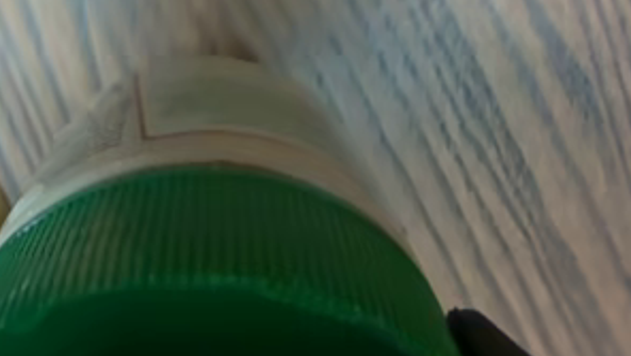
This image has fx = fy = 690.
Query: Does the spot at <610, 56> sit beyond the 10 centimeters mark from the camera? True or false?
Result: true
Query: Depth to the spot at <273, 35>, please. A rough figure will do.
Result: 18 centimeters
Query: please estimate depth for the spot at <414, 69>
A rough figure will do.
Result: 19 centimeters
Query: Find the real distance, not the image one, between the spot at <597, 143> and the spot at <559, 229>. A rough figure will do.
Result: 3 centimeters
